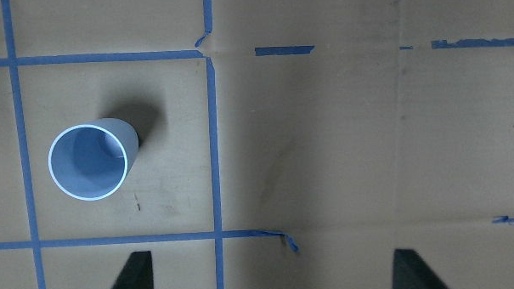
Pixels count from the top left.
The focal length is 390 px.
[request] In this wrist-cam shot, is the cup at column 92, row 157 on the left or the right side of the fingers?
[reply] Left
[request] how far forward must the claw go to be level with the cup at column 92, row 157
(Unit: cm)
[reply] 31.5 centimeters
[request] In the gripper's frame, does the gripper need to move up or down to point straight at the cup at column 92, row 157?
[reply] Down
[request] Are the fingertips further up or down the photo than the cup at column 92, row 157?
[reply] Down
